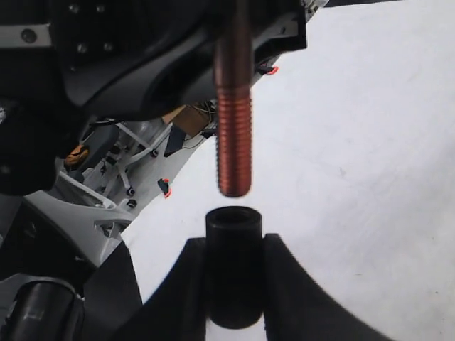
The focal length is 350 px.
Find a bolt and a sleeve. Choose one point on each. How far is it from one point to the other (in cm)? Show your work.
Bolt: at (234, 136), depth ≈ 9.0 cm
Sleeve: at (234, 285), depth ≈ 10.2 cm
Difference across the image ≈ 4.3 cm
Depth difference = 10.2 - 9.0 = 1.2 cm
Distance = √(difference across the image² + depth difference²) = √(4.3² + 1.2²) = 4.5 cm
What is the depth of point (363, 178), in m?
0.372
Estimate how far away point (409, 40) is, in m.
0.461
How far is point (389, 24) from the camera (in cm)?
51.2
